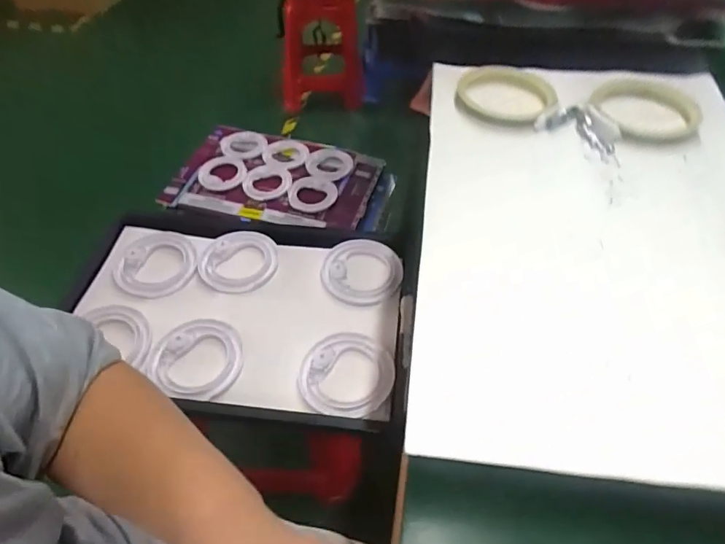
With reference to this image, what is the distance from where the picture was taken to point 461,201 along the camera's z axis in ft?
1.62

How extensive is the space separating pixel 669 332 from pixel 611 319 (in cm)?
4.5

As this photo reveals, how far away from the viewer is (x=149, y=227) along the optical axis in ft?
2.80

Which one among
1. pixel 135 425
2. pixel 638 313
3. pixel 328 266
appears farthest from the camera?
pixel 328 266

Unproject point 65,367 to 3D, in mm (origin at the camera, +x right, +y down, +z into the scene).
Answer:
(-205, 66, 326)

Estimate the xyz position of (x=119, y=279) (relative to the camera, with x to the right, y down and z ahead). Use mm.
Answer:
(-394, 12, 765)

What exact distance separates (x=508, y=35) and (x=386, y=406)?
2.166 feet

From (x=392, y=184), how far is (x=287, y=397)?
2.993 ft

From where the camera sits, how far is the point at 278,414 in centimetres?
62.3

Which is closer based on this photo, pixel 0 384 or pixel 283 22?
pixel 0 384

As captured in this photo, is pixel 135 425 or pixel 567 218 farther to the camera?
pixel 567 218

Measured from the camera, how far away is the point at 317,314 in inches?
29.78

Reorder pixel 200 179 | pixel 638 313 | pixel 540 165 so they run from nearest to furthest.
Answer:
pixel 638 313
pixel 540 165
pixel 200 179

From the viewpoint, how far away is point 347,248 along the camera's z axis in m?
0.83

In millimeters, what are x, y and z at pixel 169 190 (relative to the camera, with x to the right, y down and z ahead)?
(-529, -223, 1296)

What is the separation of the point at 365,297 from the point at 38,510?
0.53 meters

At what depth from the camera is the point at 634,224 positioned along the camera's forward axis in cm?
45.9

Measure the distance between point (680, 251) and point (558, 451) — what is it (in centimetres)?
25.0

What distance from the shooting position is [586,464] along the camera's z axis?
0.30 meters

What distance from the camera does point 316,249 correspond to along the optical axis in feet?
2.78

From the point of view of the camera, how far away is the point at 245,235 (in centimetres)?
84.3

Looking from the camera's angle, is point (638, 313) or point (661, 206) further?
point (661, 206)
